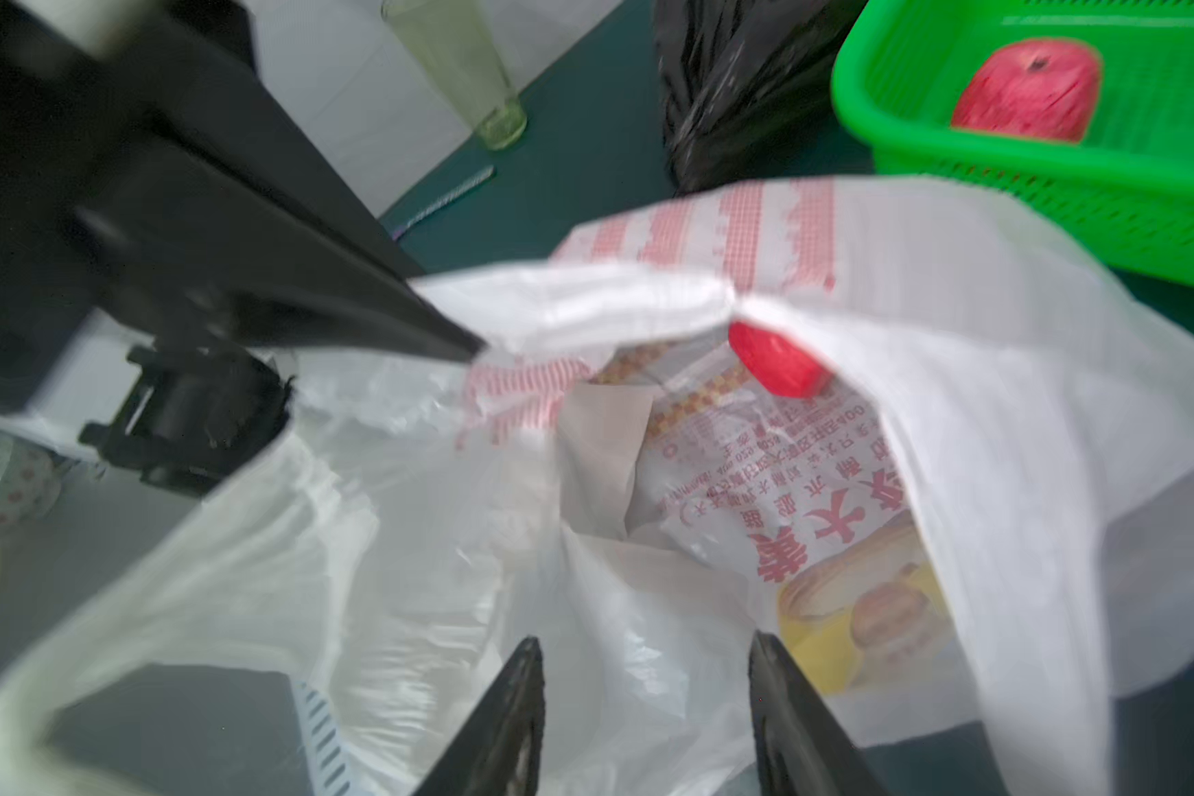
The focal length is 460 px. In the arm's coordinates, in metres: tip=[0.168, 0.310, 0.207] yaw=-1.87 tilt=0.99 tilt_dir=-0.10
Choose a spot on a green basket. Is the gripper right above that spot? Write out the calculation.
Green basket: at (1166, 190)
Going straight down, the gripper lands at: (732, 673)
Offset right in the picture ≈ 0.221 m
Offset up in the picture ≈ 0.181 m
Picture right, in the arm's axes = (cos(yaw), sin(yaw)) = (cos(-1.87), sin(-1.87)) = (-0.295, -0.956)
Picture up, in the arm's axes = (-sin(yaw), cos(yaw)) = (0.956, -0.295)
Move = offset right * picture right + offset up * picture up = 0.221 * (-0.295, -0.956) + 0.181 * (0.956, -0.295) = (0.108, -0.265) m
Goal = tip + move = (0.168, 0.310) + (0.108, -0.265) = (0.276, 0.045) m
Distance to move = sqrt(0.108^2 + (-0.265)^2) = 0.286 m
Lined up (within 0.02 m)? 0.286 >= 0.02, so no
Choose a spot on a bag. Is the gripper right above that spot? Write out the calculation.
Bag: at (745, 55)
Going straight down, the gripper lands at: (732, 673)
Offset right in the picture ≈ 0.053 m
Offset up in the picture ≈ 0.353 m
Picture right, in the arm's axes = (cos(yaw), sin(yaw)) = (cos(-1.87), sin(-1.87)) = (-0.295, -0.956)
Picture up, in the arm's axes = (-sin(yaw), cos(yaw)) = (0.956, -0.295)
Move = offset right * picture right + offset up * picture up = 0.053 * (-0.295, -0.956) + 0.353 * (0.956, -0.295) = (0.322, -0.155) m
Goal = tip + move = (0.168, 0.310) + (0.322, -0.155) = (0.490, 0.155) m
Distance to move = sqrt(0.322^2 + (-0.155)^2) = 0.357 m
Lined up (within 0.02 m)? 0.357 >= 0.02, so no
